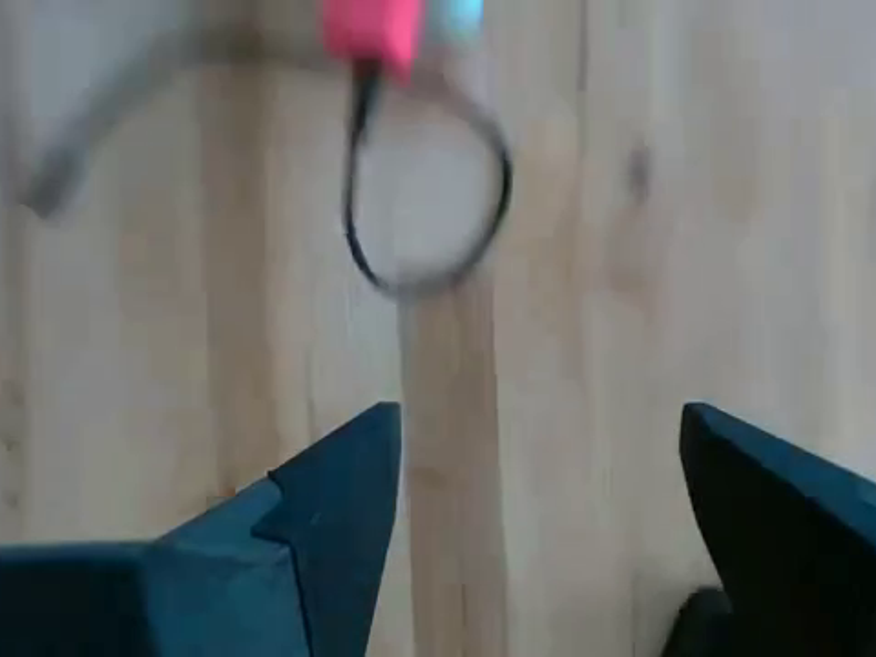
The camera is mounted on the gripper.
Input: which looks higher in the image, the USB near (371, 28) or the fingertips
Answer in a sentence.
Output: In the image, the USB near (371, 28) appears higher than the fingertips.
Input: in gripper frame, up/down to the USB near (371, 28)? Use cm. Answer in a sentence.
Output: The vertical component of the USB near (371, 28)'s offset from the gripper axis, in the wrist image, is 8.3 cm up.
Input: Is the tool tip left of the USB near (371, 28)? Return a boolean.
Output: false
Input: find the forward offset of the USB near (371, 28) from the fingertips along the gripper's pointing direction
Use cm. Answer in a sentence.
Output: Only counting the approach direction, the USB near (371, 28) is forward of the fingertip plane by 14.4 cm.
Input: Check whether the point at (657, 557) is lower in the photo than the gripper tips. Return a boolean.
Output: True.
